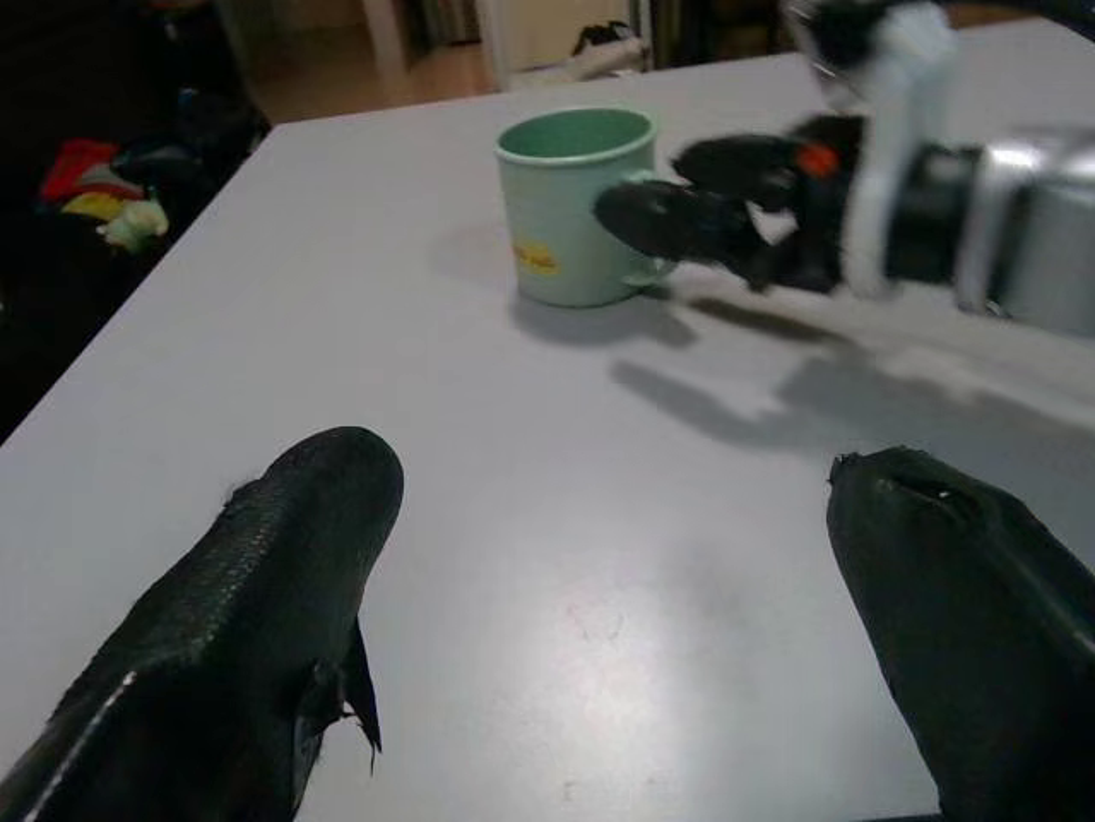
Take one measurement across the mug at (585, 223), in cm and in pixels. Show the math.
True span ≈ 10.5 cm
Edges: (571, 110), (596, 305)
Apparent span = √((596 − 571)² + (305 − 110)²) = 197 px
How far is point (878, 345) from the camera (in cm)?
31.4
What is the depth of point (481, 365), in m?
0.343
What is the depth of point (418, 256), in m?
0.435
